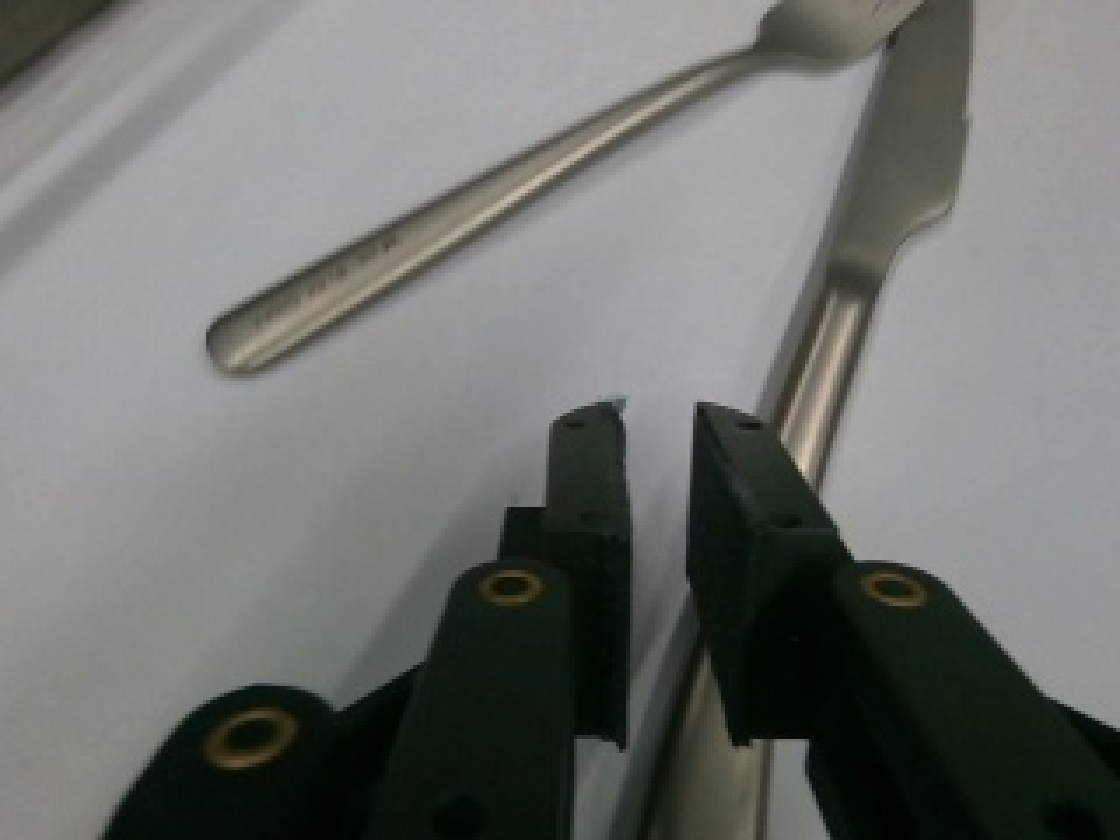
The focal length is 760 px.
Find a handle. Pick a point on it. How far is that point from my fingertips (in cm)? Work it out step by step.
Where the fingertips would meet: at (652, 470), depth ≈ 11.4 cm
Handle: at (306, 306), depth ≈ 14.1 cm
Ahead = object depth - fingertip depth = 14.1 - 11.4 = 2.7 cm
Right of the fingertips ≈ -6.2 cm
Down from the fingertips ≈ -2.9 cm
Distance = √(ahead² + right² + down²) = √(2.7² + (-6.2)² + (-2.9)²) = 7.4 cm
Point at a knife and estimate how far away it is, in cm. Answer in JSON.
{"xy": [901, 183], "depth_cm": 15.6}
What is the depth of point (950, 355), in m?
0.143
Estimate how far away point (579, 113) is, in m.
0.162
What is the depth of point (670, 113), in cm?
16.3
